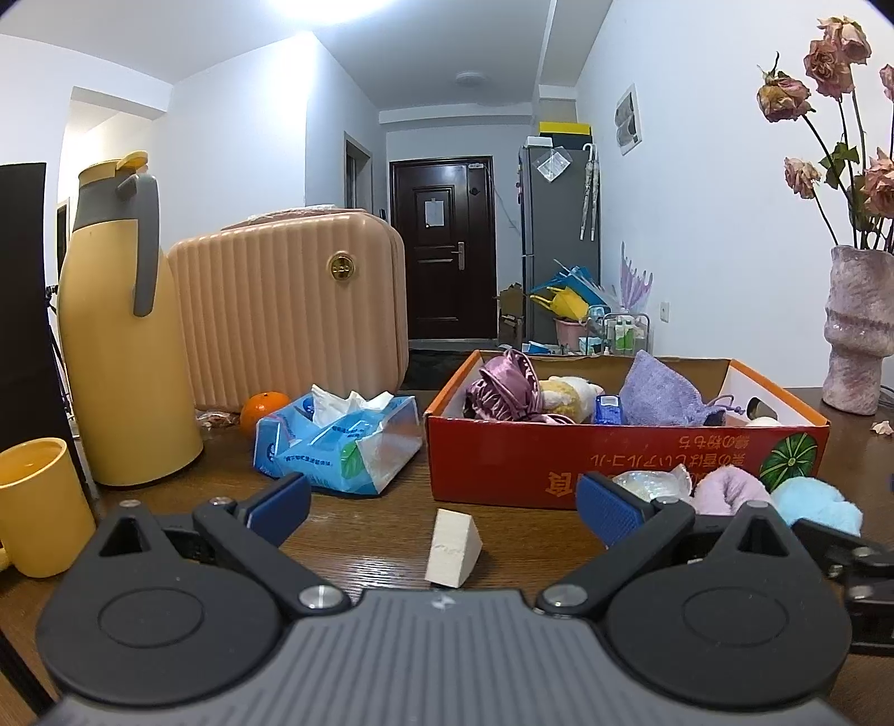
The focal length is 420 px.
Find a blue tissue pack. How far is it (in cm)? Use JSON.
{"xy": [341, 442], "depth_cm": 32.5}
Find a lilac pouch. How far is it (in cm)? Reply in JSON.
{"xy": [662, 391], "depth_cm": 33.8}
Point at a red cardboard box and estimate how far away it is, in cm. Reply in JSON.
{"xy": [503, 464], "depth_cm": 28.7}
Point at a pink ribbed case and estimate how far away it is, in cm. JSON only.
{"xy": [291, 302], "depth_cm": 43.1}
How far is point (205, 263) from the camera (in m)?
0.425
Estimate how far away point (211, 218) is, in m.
2.502
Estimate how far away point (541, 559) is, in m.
0.238
